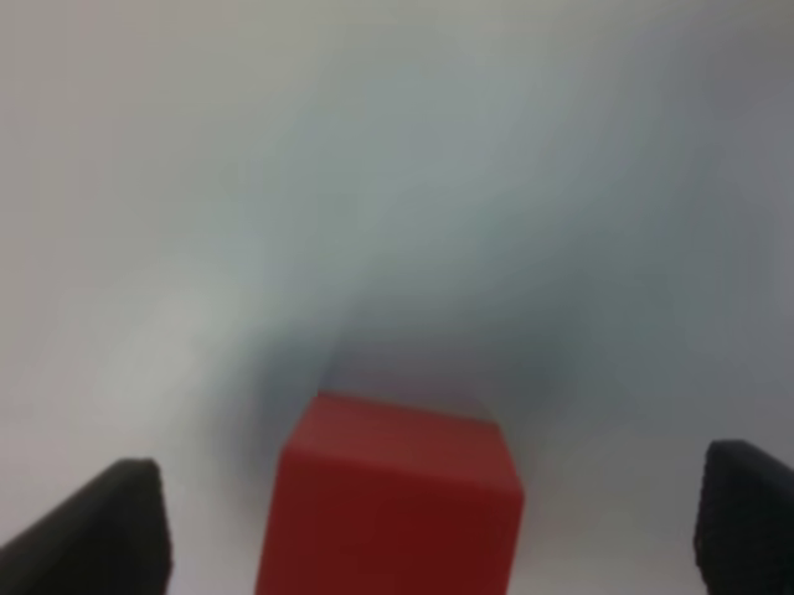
Determine the vertical component, in the gripper camera image, of the red cube at (398,501)'s offset from the gripper's pointing line.
0.5 cm down

